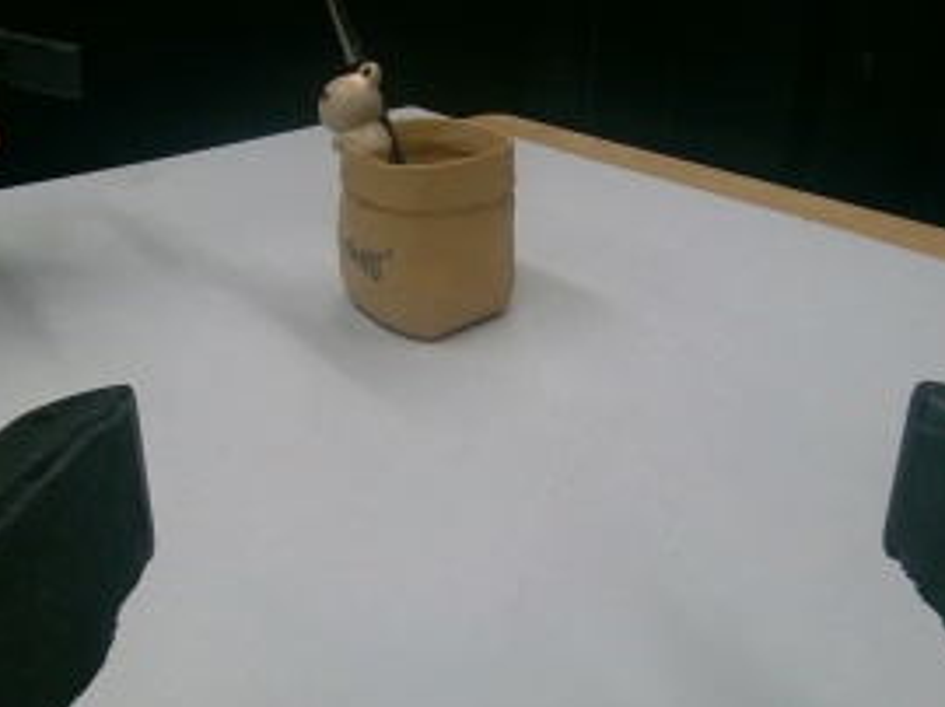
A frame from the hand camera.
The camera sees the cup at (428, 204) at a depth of 0.30 meters.
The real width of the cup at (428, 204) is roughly 0.08 meters.
